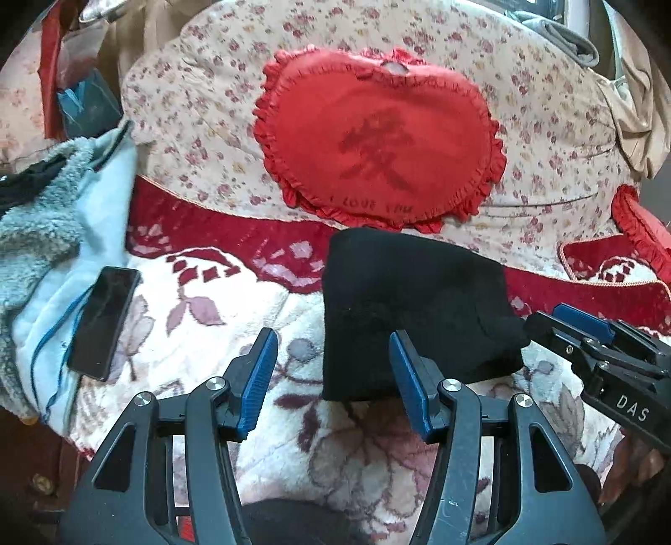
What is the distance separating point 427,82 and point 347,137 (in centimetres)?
15.2

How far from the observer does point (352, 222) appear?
0.428 meters

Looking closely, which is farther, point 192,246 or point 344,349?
point 192,246

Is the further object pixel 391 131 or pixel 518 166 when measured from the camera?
pixel 518 166

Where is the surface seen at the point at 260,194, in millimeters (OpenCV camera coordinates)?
(-145, -161, 489)

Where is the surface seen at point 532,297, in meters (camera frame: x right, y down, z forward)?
(0.290, 0.033, 0.291)

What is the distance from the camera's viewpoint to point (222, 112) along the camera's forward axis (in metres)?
0.438

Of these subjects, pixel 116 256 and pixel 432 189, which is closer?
pixel 116 256

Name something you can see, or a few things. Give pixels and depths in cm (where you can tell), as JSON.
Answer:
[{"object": "red heart-shaped cushion", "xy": [378, 143], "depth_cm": 33.8}, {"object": "flowered blanket", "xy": [201, 331], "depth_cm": 23.8}, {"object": "black pants", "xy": [403, 302], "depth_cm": 20.6}, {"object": "dark phone", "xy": [105, 317]}, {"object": "light blue fleece garment", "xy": [55, 235]}, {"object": "floral pillow", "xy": [545, 138]}]

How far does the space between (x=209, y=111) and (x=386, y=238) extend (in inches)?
19.47

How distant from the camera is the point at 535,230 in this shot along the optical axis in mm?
453

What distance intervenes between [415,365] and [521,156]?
587 millimetres

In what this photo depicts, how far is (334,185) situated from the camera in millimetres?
386

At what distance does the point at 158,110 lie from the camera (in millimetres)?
446

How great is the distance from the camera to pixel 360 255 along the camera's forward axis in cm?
22.9

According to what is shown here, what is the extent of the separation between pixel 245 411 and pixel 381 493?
17.8cm

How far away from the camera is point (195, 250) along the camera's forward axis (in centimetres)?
32.8

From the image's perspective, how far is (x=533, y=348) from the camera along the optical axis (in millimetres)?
231
